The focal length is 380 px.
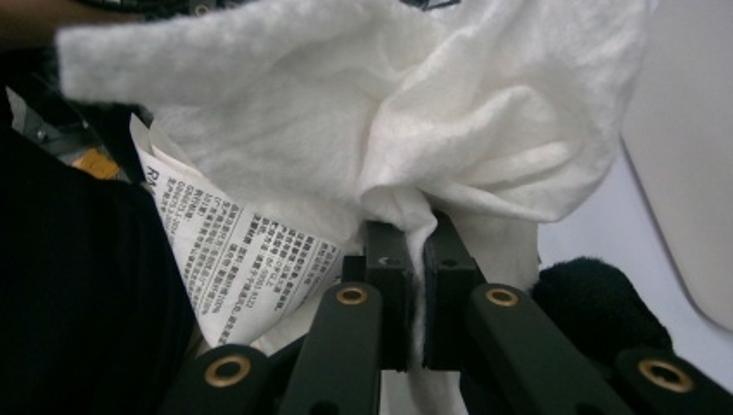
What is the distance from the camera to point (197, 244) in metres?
0.115

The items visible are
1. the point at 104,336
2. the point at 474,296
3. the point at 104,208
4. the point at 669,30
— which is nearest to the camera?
the point at 474,296

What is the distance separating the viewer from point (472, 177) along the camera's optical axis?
96 mm

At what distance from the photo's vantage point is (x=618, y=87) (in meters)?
0.084

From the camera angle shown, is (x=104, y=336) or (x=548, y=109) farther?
(x=104, y=336)

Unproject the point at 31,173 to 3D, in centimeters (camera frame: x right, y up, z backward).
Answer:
(-28.9, 2.9, -32.3)

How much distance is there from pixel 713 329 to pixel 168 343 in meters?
0.452

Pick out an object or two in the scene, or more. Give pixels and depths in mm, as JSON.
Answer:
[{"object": "printed label", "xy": [234, 260], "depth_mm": 114}, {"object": "white wipe", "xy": [407, 121], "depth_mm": 90}]

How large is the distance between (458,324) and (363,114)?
0.054m

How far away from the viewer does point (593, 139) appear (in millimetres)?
89

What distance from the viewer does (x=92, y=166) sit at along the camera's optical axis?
3.773ft

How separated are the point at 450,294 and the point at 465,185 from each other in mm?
32

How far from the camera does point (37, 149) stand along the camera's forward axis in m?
0.349

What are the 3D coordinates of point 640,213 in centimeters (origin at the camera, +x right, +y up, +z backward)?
(22.6, -0.5, -30.7)

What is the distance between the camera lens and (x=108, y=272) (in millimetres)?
338

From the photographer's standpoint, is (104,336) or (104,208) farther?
(104,208)

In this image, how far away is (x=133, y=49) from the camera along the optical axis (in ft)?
0.237
